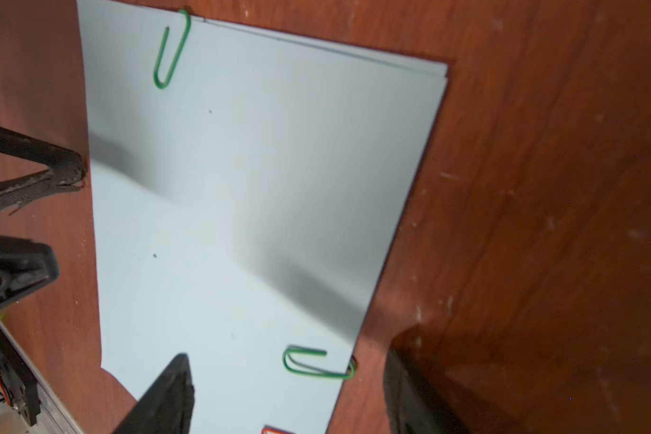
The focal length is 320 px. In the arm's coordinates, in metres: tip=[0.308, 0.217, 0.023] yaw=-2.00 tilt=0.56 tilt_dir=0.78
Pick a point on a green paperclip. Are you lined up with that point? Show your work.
Green paperclip: at (314, 372)
Spot straight below the gripper: (316, 339)
Offset right in the image ~ 0.000 m
Offset up in the image ~ -0.012 m
Image right, in the arm's axes = (cos(yaw), sin(yaw)) = (cos(-2.00), sin(-2.00)) = (-0.416, -0.909)
Image up, in the arm's axes = (-sin(yaw), cos(yaw)) = (0.909, -0.416)
Move = offset right * image right + offset up * image up = 0.000 * (-0.416, -0.909) + (-0.012) * (0.909, -0.416) = (-0.011, 0.005) m
Target = tip + move = (0.308, 0.217) + (-0.011, 0.005) = (0.297, 0.222) m
Distance to move = sqrt((-0.011)**2 + 0.005**2) = 0.012 m
Lined up (within 0.02 m)? 0.012 < 0.02, so yes
